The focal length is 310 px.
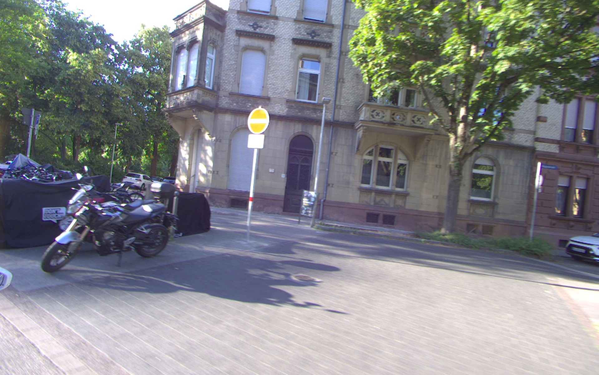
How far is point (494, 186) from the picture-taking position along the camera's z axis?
51.3ft

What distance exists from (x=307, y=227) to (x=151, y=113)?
109ft

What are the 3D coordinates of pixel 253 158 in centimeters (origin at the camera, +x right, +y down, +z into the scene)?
(-230, -173, 1487)

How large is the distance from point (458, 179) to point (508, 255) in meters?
3.04

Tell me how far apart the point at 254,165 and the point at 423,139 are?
8.03 metres

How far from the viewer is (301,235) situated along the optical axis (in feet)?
31.1

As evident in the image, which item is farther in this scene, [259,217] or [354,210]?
[354,210]

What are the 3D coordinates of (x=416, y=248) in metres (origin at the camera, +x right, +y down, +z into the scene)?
(3.59, 1.56, 9.54)

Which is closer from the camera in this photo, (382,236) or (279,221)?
(382,236)

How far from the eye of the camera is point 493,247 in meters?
11.5

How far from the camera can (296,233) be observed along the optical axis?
9.69m

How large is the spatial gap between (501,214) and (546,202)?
7.67 ft

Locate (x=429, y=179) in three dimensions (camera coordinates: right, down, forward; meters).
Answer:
(6.30, -0.76, 15.09)

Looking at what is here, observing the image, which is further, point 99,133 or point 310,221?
point 99,133

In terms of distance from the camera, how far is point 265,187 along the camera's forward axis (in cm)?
1474

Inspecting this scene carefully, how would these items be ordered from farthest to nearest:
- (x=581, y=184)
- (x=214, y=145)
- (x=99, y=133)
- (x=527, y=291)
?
(x=99, y=133), (x=581, y=184), (x=214, y=145), (x=527, y=291)

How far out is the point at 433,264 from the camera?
7395mm

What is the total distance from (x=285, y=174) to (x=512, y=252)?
31.6 feet

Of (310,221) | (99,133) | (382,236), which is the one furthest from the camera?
(99,133)

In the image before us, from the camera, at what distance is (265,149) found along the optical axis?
1467 centimetres

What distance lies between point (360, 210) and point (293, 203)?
324cm

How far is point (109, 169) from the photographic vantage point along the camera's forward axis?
28.6 metres

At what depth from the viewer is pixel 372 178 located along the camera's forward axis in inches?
594
